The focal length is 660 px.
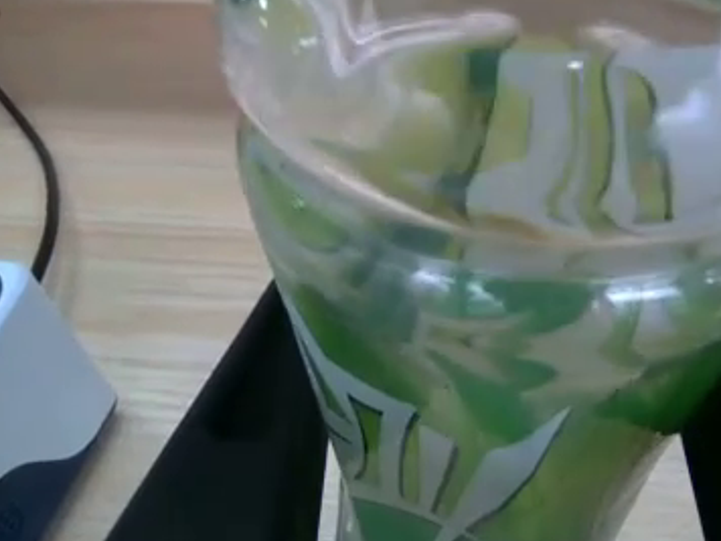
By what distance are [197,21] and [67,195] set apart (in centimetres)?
18.5

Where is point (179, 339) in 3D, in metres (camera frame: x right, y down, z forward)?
(-0.071, 0.028, 0.278)

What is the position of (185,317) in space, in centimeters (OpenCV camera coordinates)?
(-7.1, 1.9, 28.6)

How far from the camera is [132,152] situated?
37.3 cm

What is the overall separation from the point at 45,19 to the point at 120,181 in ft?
0.679

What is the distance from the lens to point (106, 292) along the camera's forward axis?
0.300 m

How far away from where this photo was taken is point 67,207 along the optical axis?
0.345 meters

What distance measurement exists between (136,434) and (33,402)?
56mm

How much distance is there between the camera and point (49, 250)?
317 millimetres

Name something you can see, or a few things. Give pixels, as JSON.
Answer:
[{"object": "green bottle", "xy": [555, 308]}]

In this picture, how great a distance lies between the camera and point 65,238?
12.96 inches

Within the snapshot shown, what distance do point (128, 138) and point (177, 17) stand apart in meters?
0.141

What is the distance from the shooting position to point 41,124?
0.397 meters

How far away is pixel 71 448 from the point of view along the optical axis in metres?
0.217

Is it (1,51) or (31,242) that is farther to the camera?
(1,51)

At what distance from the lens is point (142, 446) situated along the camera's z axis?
0.247m
